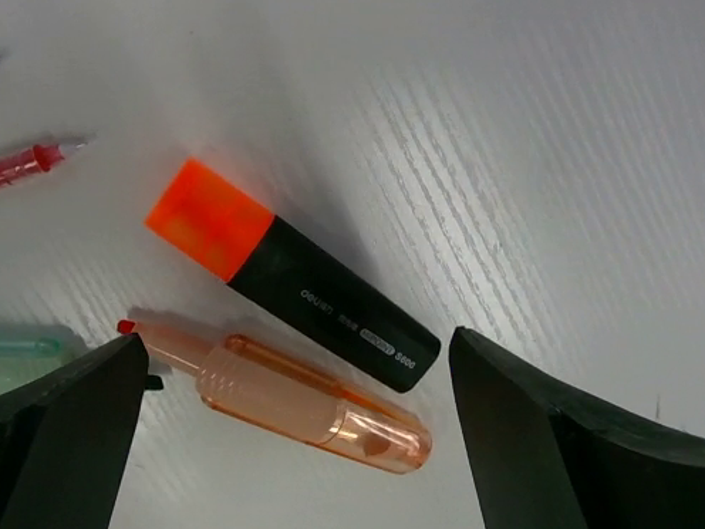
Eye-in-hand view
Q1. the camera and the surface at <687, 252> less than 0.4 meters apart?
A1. yes

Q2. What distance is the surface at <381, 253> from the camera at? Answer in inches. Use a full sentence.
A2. The depth of the surface at <381, 253> is 7.6 inches.

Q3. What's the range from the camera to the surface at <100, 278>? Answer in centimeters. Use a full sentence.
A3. In camera coordinates, the surface at <100, 278> has a depth of 18.4 centimeters.

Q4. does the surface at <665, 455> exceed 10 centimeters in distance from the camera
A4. no

